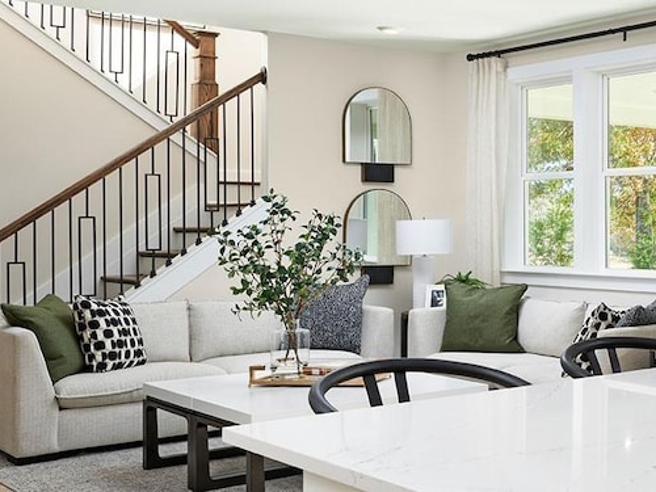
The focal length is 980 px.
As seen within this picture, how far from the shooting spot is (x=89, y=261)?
6897mm

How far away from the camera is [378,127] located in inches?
281

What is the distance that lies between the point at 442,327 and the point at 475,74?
193cm

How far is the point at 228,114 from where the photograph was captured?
8057mm

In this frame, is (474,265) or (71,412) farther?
(474,265)

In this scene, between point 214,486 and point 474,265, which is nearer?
point 214,486

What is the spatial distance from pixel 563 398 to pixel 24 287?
4891mm

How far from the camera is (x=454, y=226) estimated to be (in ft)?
24.1

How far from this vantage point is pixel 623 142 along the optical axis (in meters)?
6.38

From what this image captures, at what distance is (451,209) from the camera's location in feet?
24.2

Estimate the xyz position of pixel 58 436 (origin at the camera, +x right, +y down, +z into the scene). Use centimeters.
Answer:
(-134, 94, 485)

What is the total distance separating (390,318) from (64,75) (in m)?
2.84

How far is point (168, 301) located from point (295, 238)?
1080 millimetres

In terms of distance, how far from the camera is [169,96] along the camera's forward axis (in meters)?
7.88

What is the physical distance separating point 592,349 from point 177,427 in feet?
10.3

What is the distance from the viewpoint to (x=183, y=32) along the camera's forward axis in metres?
7.72

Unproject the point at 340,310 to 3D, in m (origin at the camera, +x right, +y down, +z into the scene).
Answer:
(0.08, 0.40, 6.08)

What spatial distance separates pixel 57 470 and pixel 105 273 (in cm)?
229

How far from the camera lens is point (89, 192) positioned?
6897mm

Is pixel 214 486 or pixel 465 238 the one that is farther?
pixel 465 238

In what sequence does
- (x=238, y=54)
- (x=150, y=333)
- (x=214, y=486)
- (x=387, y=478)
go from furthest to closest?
(x=238, y=54), (x=150, y=333), (x=214, y=486), (x=387, y=478)

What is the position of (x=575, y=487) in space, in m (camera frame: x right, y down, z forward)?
(0.30, 0.29, 1.20)

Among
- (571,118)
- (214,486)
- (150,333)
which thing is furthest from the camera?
(571,118)
